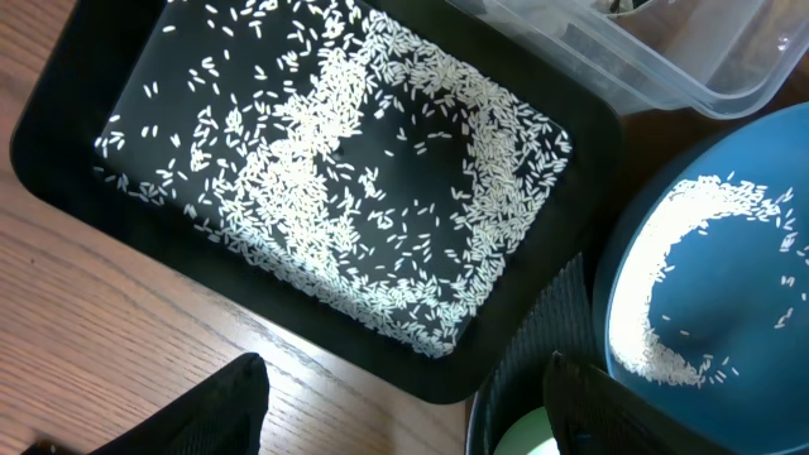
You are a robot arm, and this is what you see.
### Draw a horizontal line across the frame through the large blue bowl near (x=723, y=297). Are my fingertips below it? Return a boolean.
True.

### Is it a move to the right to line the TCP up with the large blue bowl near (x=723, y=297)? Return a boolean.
True

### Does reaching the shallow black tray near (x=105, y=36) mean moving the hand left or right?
Left.

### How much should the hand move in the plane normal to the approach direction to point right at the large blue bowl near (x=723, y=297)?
Right 20.5 centimeters / down 8.4 centimeters.

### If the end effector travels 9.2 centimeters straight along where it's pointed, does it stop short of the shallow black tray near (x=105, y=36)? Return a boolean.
True

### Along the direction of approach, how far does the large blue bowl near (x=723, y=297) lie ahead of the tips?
Around 14.7 centimeters.

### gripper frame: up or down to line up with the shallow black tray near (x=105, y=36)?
Up.

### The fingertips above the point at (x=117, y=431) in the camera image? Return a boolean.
True.

